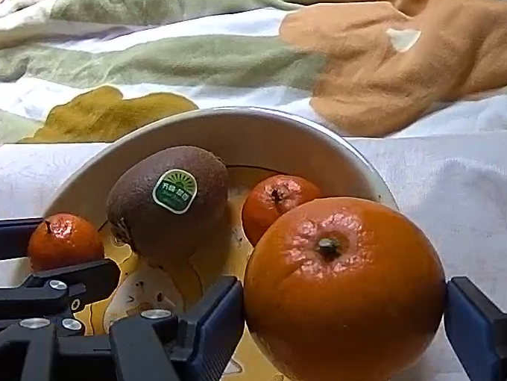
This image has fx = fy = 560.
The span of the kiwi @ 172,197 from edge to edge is 2.3 inches.
